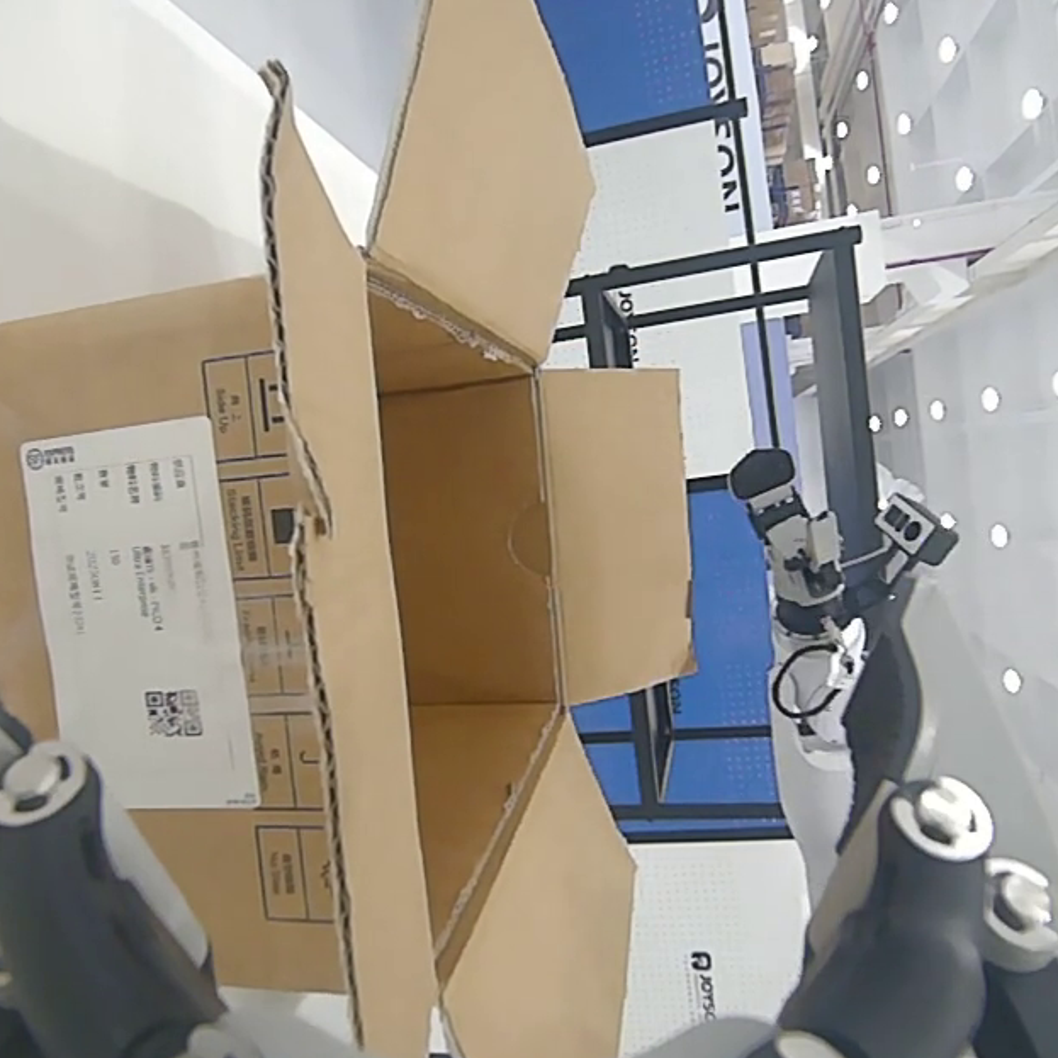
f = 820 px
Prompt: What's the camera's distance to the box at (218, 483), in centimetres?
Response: 25 centimetres from the camera.

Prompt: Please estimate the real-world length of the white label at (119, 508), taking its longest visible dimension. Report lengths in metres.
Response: It's 0.13 metres long.

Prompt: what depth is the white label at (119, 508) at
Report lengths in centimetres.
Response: Looks like 26 centimetres.

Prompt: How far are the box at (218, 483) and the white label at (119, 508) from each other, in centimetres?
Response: About 4 centimetres.

